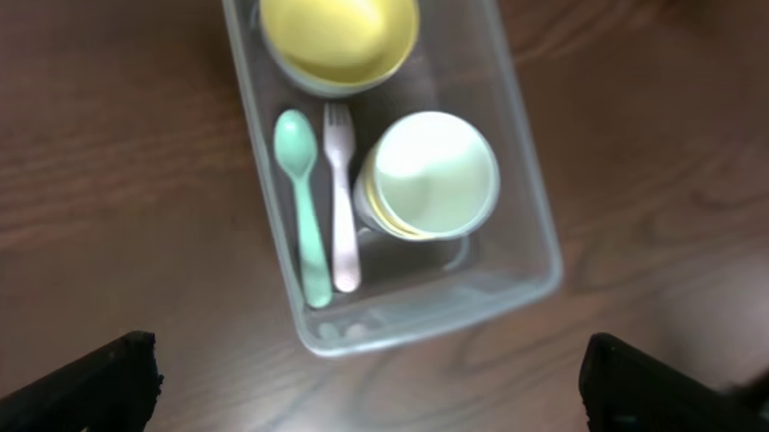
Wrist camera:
Query: how far are the fingertips from the container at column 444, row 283, in cm? Round it. Write numbers in words.
Result: thirty-one centimetres
Query: is the green spoon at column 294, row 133 left of the jaws
(yes/no)
Result: yes
Query: Is the yellow bowl at column 340, row 17 positioned less than 20 centimetres from the arm's fingertips? (yes/no)
Result: no
Query: what's the forward distance to the green spoon from the fingertips along the gripper's axis
Use cm. Round it. Write numbers in words.
Result: twenty-eight centimetres
